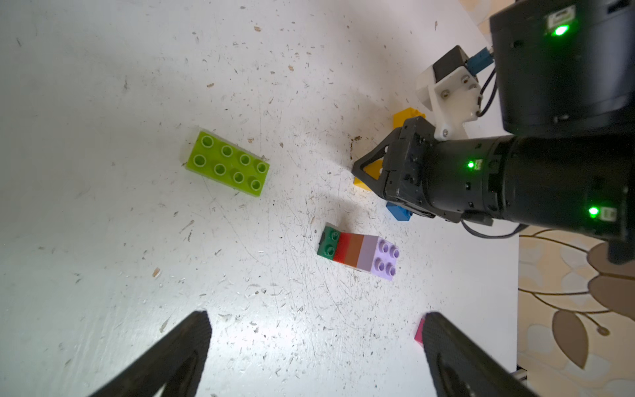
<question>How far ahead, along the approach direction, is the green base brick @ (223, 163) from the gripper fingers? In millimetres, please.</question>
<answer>119 mm</answer>
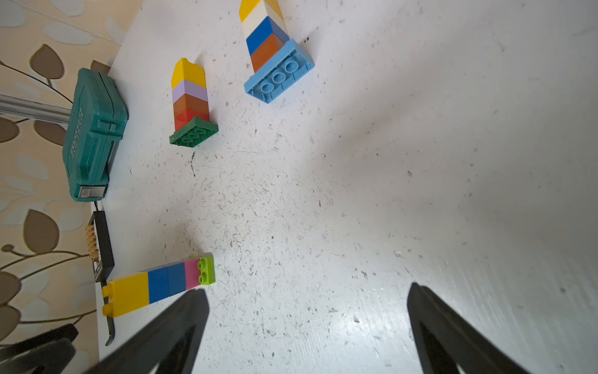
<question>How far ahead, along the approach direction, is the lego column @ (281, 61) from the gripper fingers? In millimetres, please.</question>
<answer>148 mm</answer>
